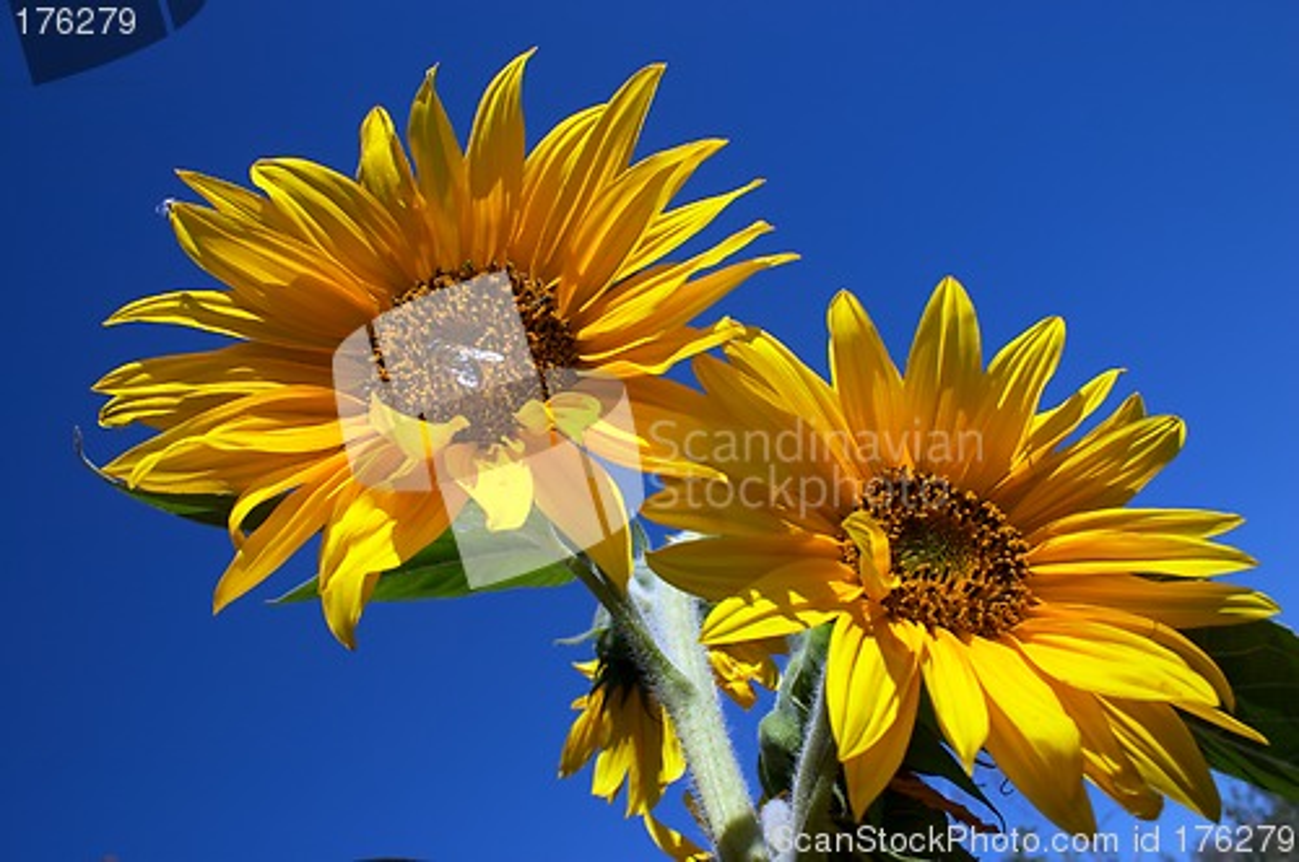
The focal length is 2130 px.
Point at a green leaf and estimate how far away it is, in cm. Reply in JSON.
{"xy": [450, 569], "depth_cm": 53.5}
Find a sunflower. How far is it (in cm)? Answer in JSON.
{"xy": [424, 320], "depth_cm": 53.2}
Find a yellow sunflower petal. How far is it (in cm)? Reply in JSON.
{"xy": [1160, 598], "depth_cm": 49.7}
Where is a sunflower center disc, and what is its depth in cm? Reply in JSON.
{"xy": [474, 349], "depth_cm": 51.9}
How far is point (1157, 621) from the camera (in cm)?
49.3
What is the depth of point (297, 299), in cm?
51.8
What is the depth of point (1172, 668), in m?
0.476
